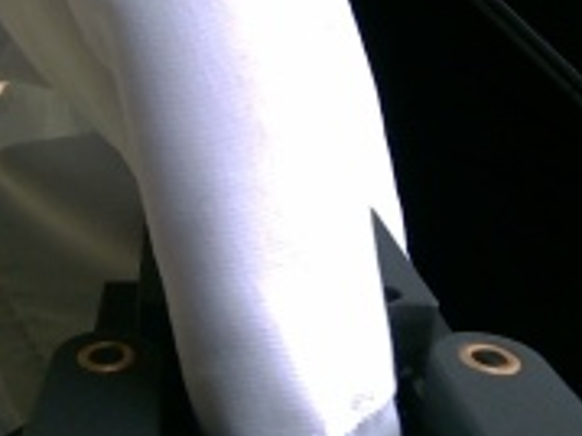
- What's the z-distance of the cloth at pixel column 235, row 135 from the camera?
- around 0.068 m
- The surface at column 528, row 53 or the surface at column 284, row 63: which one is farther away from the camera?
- the surface at column 528, row 53
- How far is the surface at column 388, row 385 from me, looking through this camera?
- around 0.076 m
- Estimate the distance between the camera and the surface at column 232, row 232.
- around 0.069 m
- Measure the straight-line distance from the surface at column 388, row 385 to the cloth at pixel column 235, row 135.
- around 0.031 m
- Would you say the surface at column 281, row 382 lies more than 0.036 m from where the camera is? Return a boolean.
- true
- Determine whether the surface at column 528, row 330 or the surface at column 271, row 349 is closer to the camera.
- the surface at column 271, row 349
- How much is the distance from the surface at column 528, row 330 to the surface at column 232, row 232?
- around 1.391 m
